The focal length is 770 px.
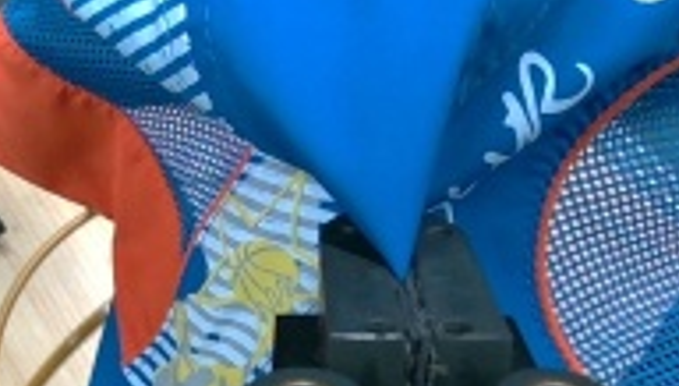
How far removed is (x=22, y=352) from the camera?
0.458 metres

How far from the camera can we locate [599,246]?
11.7 cm

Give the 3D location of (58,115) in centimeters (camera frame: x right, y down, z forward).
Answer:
(-4.8, -1.3, 13.0)

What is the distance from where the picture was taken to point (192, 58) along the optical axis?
0.330ft

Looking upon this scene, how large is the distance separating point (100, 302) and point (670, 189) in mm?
425

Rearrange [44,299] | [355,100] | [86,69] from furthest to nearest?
[44,299] → [86,69] → [355,100]

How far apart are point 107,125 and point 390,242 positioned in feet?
0.189

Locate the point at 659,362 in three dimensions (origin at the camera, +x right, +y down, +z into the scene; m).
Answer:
(0.049, 0.026, 0.117)

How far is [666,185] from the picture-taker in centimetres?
11.5

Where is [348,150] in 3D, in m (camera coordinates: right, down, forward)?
(0.001, -0.005, 0.097)

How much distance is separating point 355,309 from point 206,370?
0.157 feet

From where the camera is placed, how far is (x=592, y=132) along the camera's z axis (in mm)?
113

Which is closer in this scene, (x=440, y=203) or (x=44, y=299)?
(x=440, y=203)

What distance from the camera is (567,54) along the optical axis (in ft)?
0.335

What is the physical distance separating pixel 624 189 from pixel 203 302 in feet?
0.219

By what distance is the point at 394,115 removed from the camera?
9.6 cm

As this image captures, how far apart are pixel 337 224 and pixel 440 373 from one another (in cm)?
3.1

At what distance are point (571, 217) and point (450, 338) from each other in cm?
4.5

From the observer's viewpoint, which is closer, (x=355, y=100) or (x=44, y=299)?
(x=355, y=100)

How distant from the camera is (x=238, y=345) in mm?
118

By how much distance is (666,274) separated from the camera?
0.117m

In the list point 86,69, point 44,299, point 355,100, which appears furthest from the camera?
point 44,299

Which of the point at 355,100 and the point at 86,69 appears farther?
the point at 86,69
